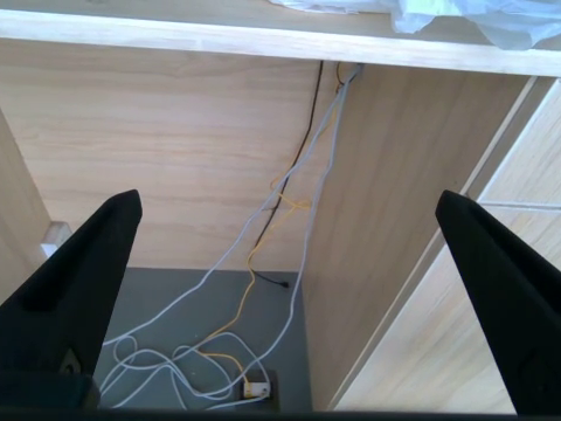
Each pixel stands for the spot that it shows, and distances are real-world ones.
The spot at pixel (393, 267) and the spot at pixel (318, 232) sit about 18.3 in from each other.
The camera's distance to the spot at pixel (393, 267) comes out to 21.9 in.
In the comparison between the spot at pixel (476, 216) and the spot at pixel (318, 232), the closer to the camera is the spot at pixel (476, 216).
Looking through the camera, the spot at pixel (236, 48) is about 10.4 in away.
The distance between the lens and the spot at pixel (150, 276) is 47.0 in.
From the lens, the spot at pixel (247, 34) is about 10.2 in away.
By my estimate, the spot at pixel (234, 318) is 44.4 in from the camera.
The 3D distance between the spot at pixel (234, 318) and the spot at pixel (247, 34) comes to 38.4 in.
